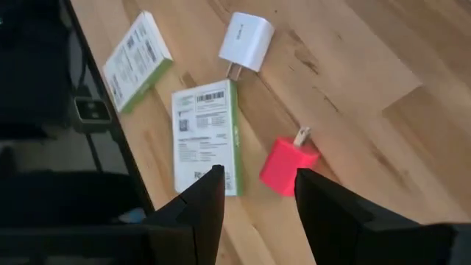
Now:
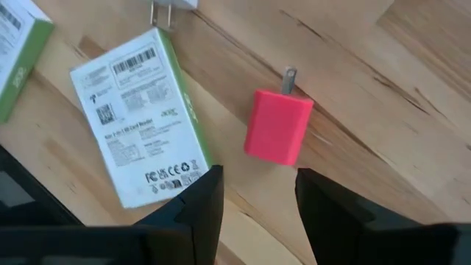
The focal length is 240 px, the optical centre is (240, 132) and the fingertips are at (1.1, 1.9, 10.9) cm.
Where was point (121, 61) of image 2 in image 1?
[202, 94]
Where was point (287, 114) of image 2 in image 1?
[292, 161]
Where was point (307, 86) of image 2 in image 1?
[319, 143]
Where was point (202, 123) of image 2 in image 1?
[241, 149]
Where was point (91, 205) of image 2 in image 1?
[157, 182]
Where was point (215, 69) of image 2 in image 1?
[260, 115]
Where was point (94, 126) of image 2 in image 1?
[175, 130]
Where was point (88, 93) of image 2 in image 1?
[178, 109]
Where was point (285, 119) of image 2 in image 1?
[289, 162]
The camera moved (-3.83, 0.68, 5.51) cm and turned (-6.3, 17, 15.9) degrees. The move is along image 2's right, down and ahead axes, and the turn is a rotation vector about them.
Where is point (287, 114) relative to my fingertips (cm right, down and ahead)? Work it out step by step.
In image 1: (292, 161)
Lens distortion: small
Without the rotation = (292, 161) rotated by (6.3, -17, -15.9) degrees = (223, 129)
Parallax in x = 223 - 287 = -64 px
Pixels from centre = 223 - 240 = -17 px
Depth = (focal length * move right - pixels from centre * move ahead) / parallax = (240 * (-3.83) - (-17) * 5.51) / (-64) = (-919.2 - (-93.67)) / (-64) = -825.53 / (-64) = 12.9 cm
Right of the camera = (x - centre x) * depth / focal length = (287 - 240) * 12.9 / 240 = 2.5 cm
Down from the camera = (y - centre y) * depth / focal length = (114 - 132) * 12.9 / 240 = -1.0 cm
From the fingertips = (right, down, depth) - fingertips = (2.5, -1.0, 12.9) - (1.1, 1.9, 10.9) = (1.4, -2.9, 2.0) cm
Between the fingers? no
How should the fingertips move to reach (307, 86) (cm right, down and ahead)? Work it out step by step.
In image 1: (319, 143)
Lens distortion: small
Without the rotation = (319, 143) rotated by (6.3, -17, -15.9) degrees = (243, 105)
Parallax in x = 243 - 307 = -64 px
Pixels from centre = 243 - 240 = 3 px
Depth = (focal length * move right - pixels from centre * move ahead) / parallax = (240 * (-3.83) - 3 * 5.51) / (-64) = (-919.2 - 16.53) / (-64) = -935.73 / (-64) = 14.6 cm
Right of the camera = (x - centre x) * depth / focal length = (307 - 240) * 14.6 / 240 = 4.1 cm
Down from the camera = (y - centre y) * depth / focal length = (86 - 132) * 14.6 / 240 = -2.8 cm
From the fingertips = (right, down, depth) - fingertips = (4.1, -2.8, 14.6) - (1.1, 1.9, 10.9) = (3.0, -4.7, 3.7) cm
Between the fingers? no
